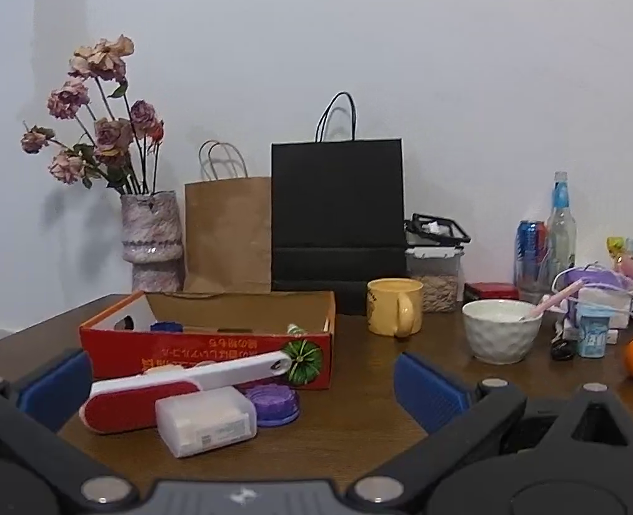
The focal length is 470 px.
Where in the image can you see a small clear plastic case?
(204, 421)

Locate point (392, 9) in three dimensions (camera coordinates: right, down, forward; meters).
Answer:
(0.179, -0.526, 0.891)

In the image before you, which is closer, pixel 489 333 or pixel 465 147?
pixel 489 333

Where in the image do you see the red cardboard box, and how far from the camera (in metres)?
(206, 345), 0.543 metres

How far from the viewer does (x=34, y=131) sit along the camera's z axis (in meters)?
0.880

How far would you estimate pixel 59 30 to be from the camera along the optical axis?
1.012 meters

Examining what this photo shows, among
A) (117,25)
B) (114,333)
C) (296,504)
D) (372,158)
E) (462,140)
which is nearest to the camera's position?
(296,504)

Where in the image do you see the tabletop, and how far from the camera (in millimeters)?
(368, 417), 481 millimeters

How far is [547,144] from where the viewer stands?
88.6cm

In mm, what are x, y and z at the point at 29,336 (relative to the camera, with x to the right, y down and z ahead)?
(-507, 147, 711)

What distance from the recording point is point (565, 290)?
58.2 cm

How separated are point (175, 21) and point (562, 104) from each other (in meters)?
0.902

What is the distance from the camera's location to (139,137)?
0.839 metres

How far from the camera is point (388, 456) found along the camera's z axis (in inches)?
15.84

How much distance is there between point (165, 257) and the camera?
950 mm

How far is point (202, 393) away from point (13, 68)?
1.182 meters

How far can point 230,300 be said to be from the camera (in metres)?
0.768

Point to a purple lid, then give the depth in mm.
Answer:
[274, 404], 465 mm

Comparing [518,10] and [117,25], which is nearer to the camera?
[518,10]

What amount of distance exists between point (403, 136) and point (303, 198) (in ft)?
0.844

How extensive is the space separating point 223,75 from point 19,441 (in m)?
1.020

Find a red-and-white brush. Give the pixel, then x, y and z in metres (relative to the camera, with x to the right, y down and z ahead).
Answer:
(144, 402), at (-0.170, 0.148, 0.430)
